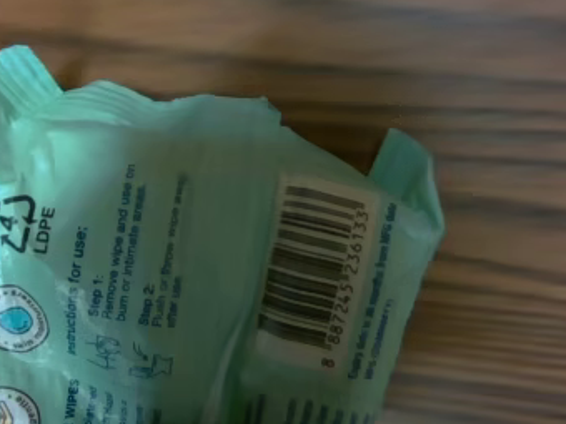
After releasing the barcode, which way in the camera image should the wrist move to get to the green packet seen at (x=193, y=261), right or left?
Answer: left
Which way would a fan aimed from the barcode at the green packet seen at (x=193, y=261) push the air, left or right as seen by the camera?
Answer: left
